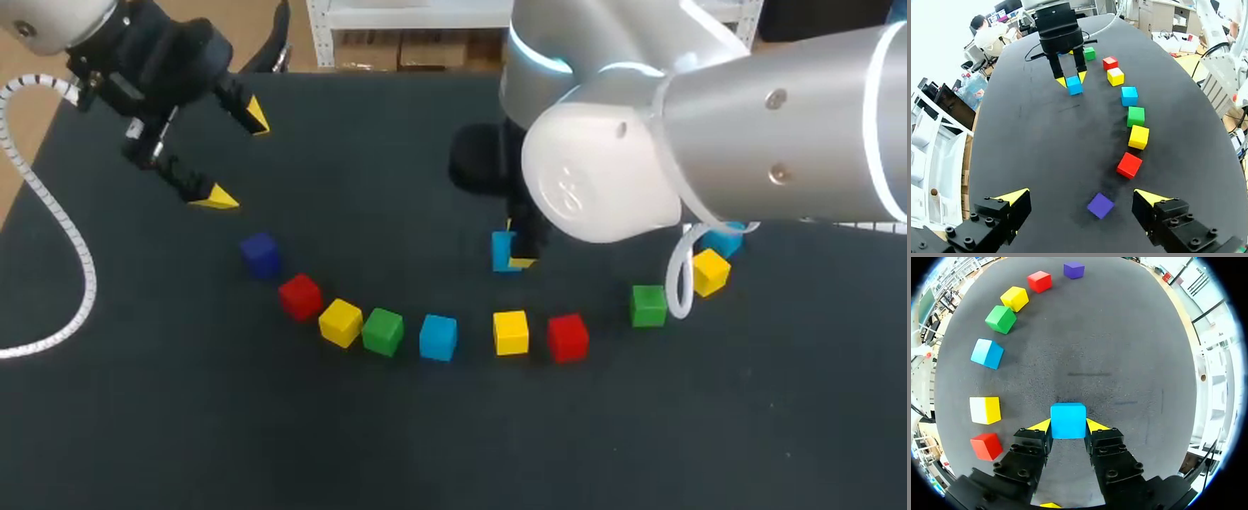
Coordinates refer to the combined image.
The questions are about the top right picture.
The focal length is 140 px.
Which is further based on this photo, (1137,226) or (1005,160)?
(1005,160)

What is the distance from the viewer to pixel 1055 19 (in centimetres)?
17.7

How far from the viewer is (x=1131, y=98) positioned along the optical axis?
0.272m

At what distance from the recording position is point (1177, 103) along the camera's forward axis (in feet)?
0.886

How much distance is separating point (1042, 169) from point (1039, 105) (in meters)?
0.163

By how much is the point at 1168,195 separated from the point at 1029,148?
0.287 meters

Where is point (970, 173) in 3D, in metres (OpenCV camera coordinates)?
(-0.302, 0.120, 0.289)

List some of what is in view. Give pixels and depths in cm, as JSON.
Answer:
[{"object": "purple cube", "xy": [1100, 204], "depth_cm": 18.2}]

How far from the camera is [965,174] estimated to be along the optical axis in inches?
43.59

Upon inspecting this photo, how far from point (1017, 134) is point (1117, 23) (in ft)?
2.203

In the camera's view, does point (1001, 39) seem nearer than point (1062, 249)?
No

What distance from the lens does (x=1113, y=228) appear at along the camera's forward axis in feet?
0.596

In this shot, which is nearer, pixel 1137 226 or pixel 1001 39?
pixel 1137 226

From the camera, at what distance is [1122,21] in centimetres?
56.1

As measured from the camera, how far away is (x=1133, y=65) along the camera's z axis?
1.178 ft

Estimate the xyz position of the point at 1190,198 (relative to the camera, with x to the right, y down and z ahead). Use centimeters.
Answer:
(19.9, 12.2, 17.0)

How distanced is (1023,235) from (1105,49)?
55.6cm

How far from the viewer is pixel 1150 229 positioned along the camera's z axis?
0.204 feet
